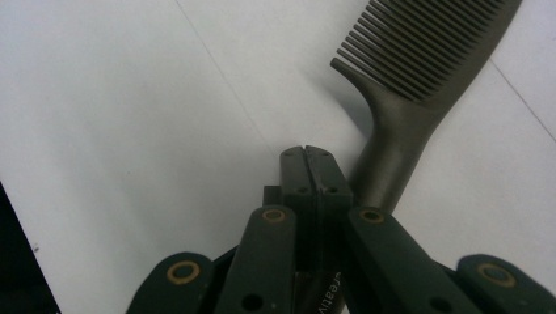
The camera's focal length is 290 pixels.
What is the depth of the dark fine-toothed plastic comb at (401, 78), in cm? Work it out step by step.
Physical size: about 4.6 cm
Opposite edges: (343, 42), (449, 108)
Apparent size = sqrt((449 - 343)^2 + (108 - 42)^2) = 125 px
Depth = focal length * physical size / apparent size = 290 * 4.6 / 125 = 10.7 cm
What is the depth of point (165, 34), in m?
0.125
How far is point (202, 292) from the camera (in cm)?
5.1
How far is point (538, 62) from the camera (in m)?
0.108
